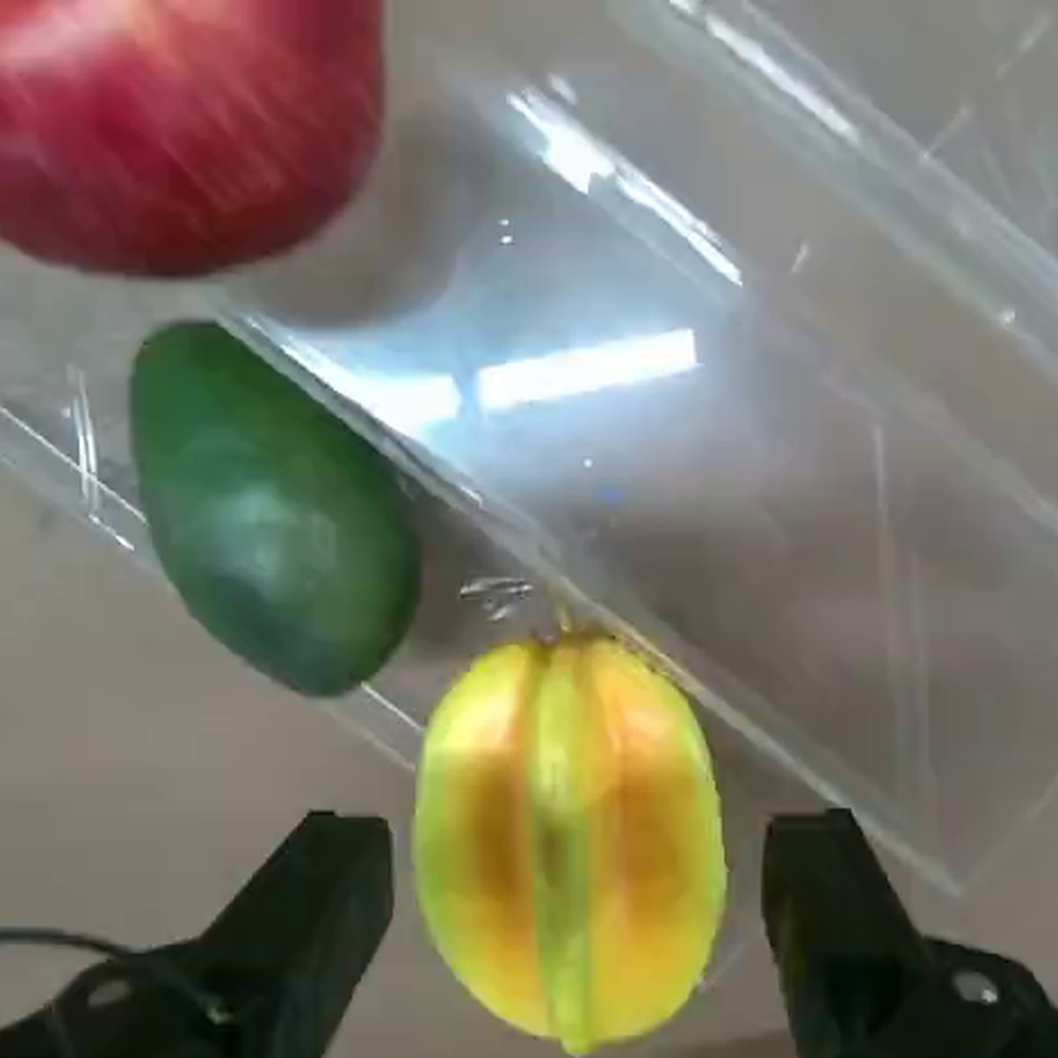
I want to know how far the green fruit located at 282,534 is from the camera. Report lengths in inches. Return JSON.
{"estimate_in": 7.5}
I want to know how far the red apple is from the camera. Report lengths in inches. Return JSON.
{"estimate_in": 4.5}
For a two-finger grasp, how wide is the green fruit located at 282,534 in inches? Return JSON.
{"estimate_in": 2.1}
